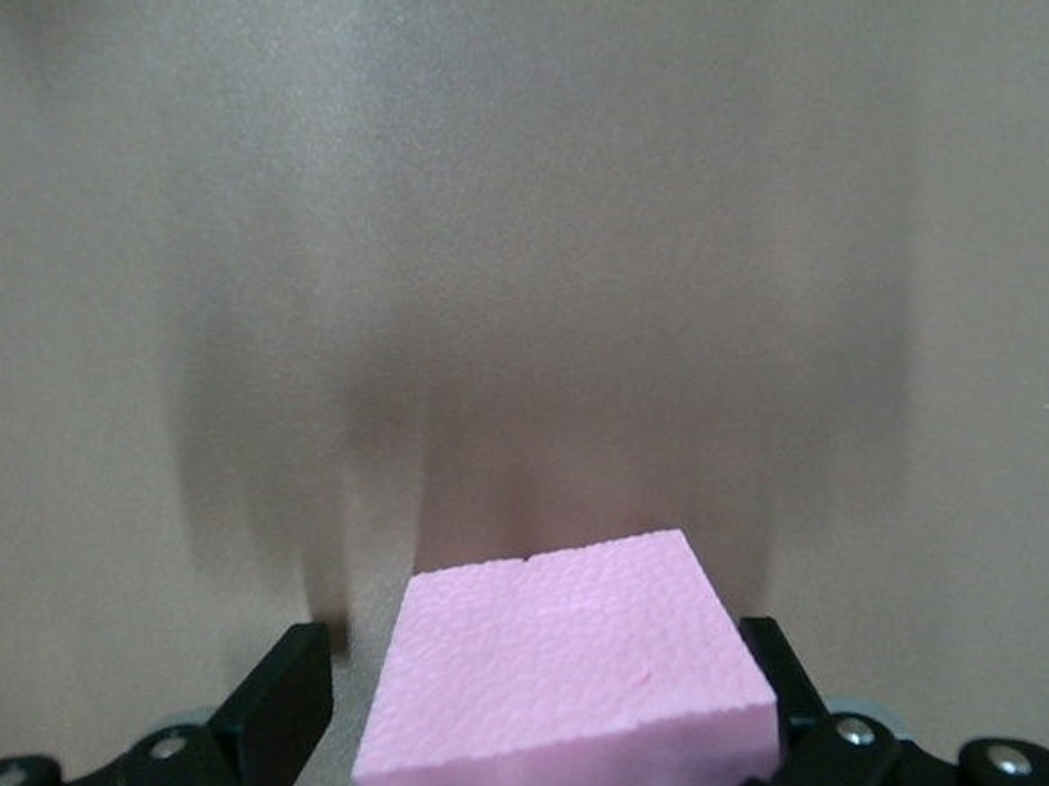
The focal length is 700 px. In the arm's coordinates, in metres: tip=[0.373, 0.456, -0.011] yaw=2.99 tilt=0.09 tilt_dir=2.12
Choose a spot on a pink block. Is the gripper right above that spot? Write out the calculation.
Pink block: pixel (563, 673)
Going straight down, the gripper lands at: (534, 631)
Error right in the image ~ 0.005 m
Error up in the image ~ 0.022 m (measured in the arm's xy plane; from this camera angle, the point appears below the landing spot)
Image right, in the arm's axes = (cos(yaw), sin(yaw)) = (cos(2.99), sin(2.99)) = (-0.989, 0.151)
Image up, in the arm's axes = (-sin(yaw), cos(yaw)) = (-0.151, -0.989)
Move = error right * image right + error up * image up = 0.005 * (-0.989, 0.151) + 0.022 * (-0.151, -0.989) = (-0.008, -0.021) m
Goal = tip + move = (0.373, 0.456) + (-0.008, -0.021) = (0.365, 0.435) m
Length of the move = sqrt((-0.008)**2 + (-0.021)**2) = 0.022 m
Lined up (within 0.02 m)? 0.022 >= 0.02, so no
